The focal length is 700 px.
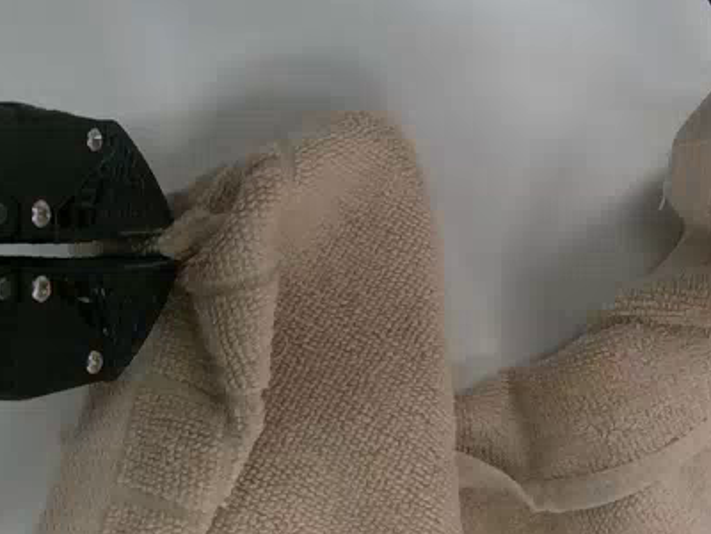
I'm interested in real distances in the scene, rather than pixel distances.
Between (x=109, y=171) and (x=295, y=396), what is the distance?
0.084 meters

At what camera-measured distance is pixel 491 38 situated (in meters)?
0.246

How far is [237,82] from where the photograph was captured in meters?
0.218

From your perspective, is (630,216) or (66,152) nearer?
(66,152)

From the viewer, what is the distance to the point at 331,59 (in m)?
0.228

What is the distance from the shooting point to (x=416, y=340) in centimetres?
20.7

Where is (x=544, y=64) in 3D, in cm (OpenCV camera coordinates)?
(7.0, -7.5, 25.3)

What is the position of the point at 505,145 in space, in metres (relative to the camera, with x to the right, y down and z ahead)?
(0.054, -0.044, 0.247)

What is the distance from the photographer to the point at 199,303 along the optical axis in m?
0.179

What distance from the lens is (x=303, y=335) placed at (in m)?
0.206

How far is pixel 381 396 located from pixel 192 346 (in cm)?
5.6

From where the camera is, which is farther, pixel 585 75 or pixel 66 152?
pixel 585 75

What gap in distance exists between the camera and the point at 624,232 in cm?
26.2

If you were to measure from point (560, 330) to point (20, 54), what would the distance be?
0.195 m

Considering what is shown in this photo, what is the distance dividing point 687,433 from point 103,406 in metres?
0.176

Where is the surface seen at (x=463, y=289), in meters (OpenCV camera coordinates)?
(0.037, 0.008, 0.240)

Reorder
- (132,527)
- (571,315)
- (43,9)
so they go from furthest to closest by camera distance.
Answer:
1. (571,315)
2. (43,9)
3. (132,527)

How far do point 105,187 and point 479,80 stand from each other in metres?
0.142

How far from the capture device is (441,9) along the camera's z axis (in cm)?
24.1

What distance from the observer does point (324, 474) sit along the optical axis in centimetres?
20.1

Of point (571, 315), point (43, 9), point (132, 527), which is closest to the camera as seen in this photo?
point (132, 527)

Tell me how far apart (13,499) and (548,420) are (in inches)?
6.26

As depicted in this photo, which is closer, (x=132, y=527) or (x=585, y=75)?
(x=132, y=527)
